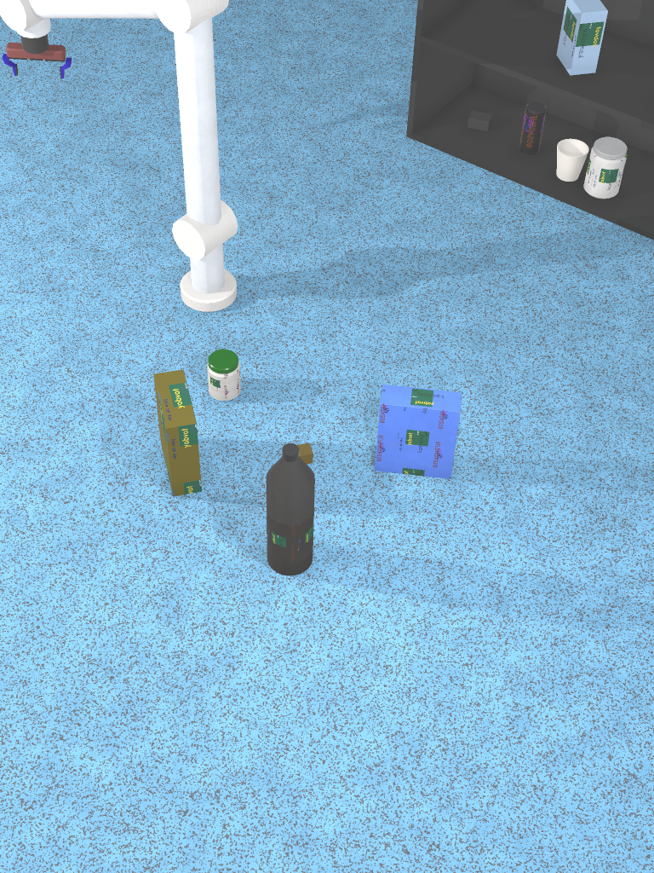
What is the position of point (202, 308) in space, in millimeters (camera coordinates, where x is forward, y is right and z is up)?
(2866, -286, 294)

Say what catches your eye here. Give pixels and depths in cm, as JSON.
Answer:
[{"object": "jar", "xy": [224, 375], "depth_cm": 262.7}, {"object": "box", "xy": [417, 430], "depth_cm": 246.0}]

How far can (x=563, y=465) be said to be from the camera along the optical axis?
258.6cm

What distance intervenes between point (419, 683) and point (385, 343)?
0.880m

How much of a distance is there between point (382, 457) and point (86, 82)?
163.6 cm

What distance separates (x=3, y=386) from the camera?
2700 millimetres

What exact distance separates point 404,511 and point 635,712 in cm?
59.1

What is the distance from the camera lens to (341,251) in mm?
3038

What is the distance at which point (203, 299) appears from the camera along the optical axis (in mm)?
2855

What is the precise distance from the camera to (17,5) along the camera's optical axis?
2640mm

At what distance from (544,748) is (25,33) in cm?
184.0

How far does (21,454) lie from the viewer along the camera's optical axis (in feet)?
8.428

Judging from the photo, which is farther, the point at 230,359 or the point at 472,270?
the point at 472,270

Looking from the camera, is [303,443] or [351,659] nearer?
[351,659]

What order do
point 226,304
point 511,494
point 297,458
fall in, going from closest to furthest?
point 297,458, point 511,494, point 226,304

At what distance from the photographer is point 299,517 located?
2253 millimetres

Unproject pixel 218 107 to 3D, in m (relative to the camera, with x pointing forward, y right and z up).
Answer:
(3.446, -0.300, 0.906)

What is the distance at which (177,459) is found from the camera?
7.957 feet
